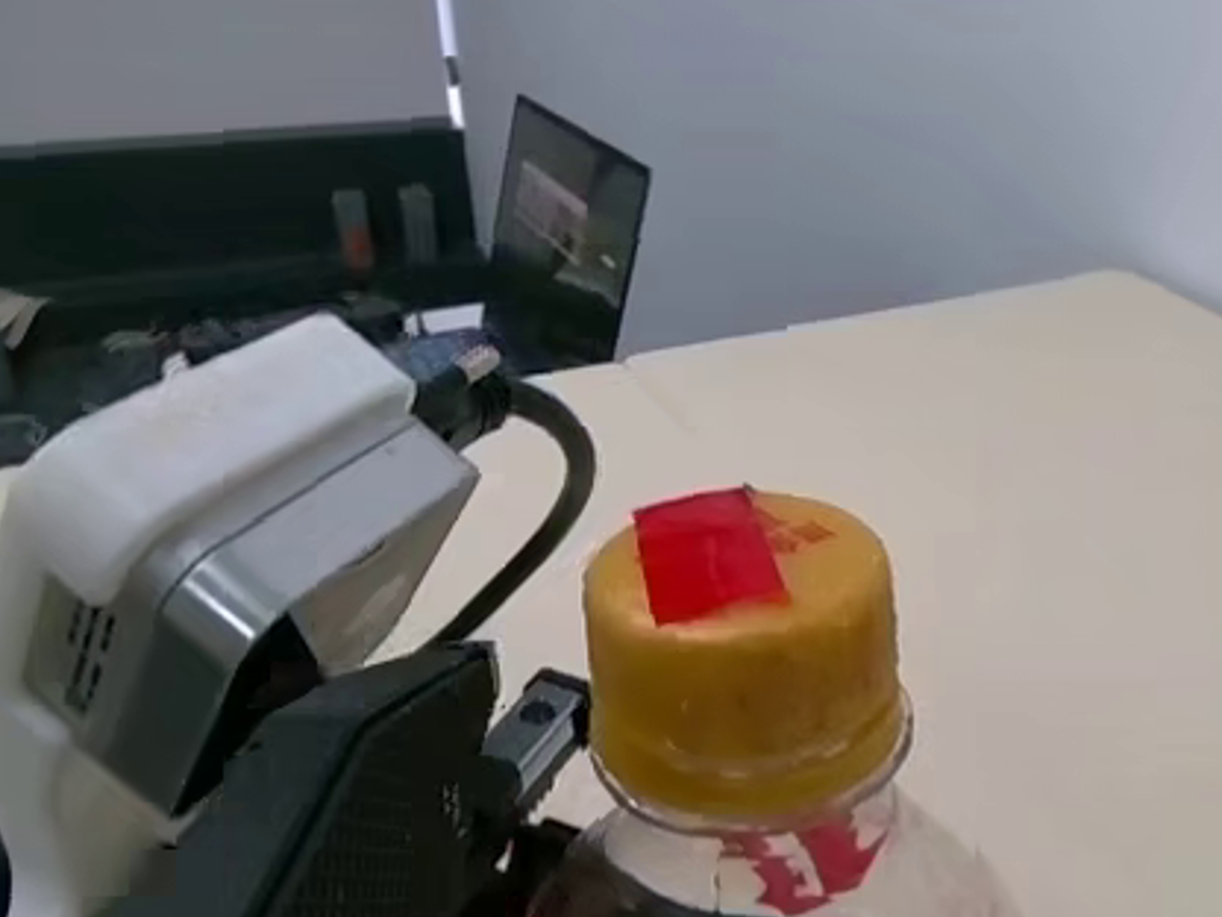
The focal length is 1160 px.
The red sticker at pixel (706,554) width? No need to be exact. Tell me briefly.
Looks like 1 cm.
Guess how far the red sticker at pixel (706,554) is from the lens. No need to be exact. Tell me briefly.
Its depth is about 9 cm.
